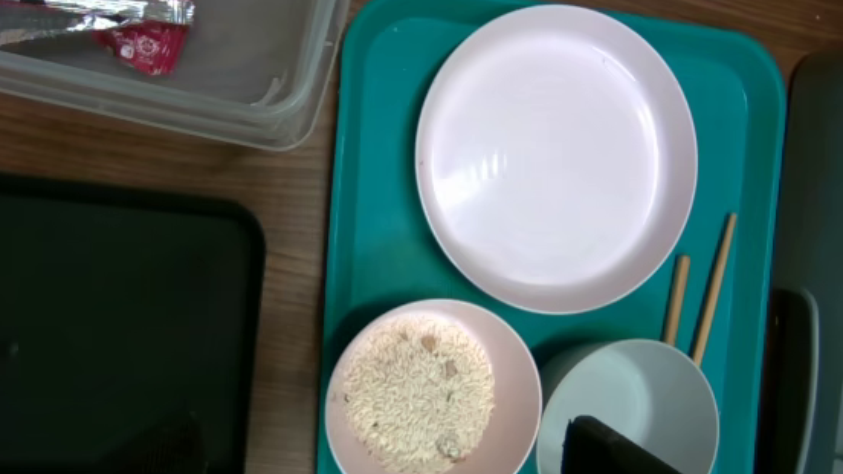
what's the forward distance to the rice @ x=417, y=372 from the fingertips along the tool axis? The rice @ x=417, y=372: 16.6 cm.
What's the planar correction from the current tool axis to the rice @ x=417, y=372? Move 1.9 cm right and 11.9 cm down.
